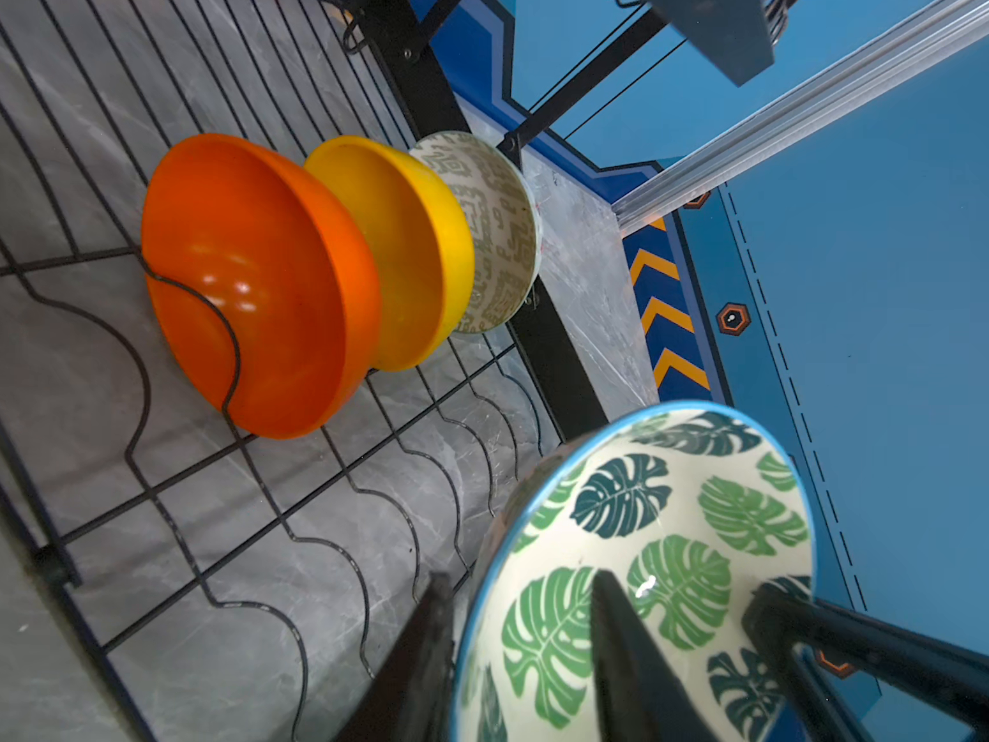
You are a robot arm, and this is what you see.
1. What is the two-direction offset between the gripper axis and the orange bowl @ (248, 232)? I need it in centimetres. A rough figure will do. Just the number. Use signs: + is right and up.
(-12, +5)
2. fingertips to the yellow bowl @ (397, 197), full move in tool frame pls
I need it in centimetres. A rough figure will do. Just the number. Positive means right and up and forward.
(-6, +6, +14)
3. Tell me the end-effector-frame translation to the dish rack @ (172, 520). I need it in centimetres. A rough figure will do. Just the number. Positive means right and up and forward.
(-15, -5, +7)
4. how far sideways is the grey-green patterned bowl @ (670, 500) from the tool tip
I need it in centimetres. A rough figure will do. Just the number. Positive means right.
+5
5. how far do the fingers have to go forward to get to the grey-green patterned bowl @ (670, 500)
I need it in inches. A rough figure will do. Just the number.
2
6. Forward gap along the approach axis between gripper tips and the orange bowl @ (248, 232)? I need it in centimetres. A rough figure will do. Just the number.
12
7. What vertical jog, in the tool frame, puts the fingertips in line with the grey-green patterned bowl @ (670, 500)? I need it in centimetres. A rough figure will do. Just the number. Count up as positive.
-3
